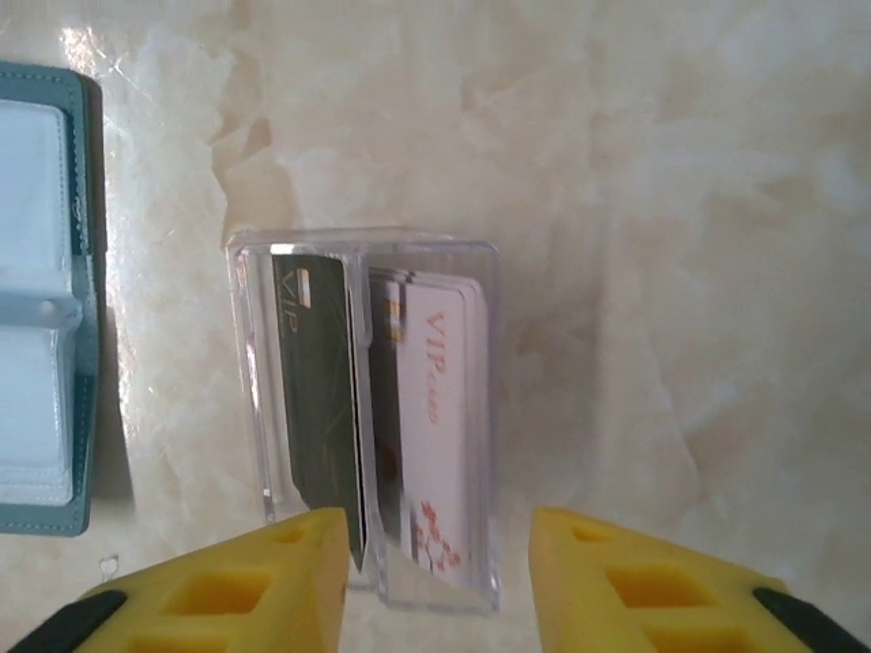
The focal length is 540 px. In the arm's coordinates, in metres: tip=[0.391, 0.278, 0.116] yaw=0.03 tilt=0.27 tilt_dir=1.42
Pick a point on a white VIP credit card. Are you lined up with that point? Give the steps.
White VIP credit card: at (449, 422)
Where the gripper would land: (428, 431)
Offset right in the image ~ 0.005 m
Offset up in the image ~ 0.004 m
Image right, in the arm's axes = (cos(yaw), sin(yaw)) = (cos(0.03), sin(0.03)) = (1.000, 0.030)
Image up, in the arm's axes = (-sin(yaw), cos(yaw)) = (-0.030, 1.000)
Move = offset right * image right + offset up * image up = 0.005 * (1.000, 0.030) + 0.004 * (-0.030, 1.000) = (0.005, 0.004) m
Target = tip + move = (0.391, 0.278) + (0.005, 0.004) = (0.396, 0.282) m
Length of the move = sqrt(0.005**2 + 0.004**2) = 0.006 m
Lined up (within 0.02 m)? 0.006 < 0.02, so yes
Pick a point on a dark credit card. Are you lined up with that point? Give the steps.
Dark credit card: at (320, 395)
Where the gripper would land: (428, 431)
Offset right in the image ~ -0.032 m
Offset up in the image ~ 0.004 m
Image right, in the arm's axes = (cos(yaw), sin(yaw)) = (cos(0.03), sin(0.03)) = (1.000, 0.030)
Image up, in the arm's axes = (-sin(yaw), cos(yaw)) = (-0.030, 1.000)
Move = offset right * image right + offset up * image up = -0.032 * (1.000, 0.030) + 0.004 * (-0.030, 1.000) = (-0.032, 0.003) m
Target = tip + move = (0.391, 0.278) + (-0.032, 0.003) = (0.359, 0.281) m
Length of the move = sqrt((-0.032)**2 + 0.003**2) = 0.032 m
Lined up (within 0.02 m)? 0.032 >= 0.02, so no
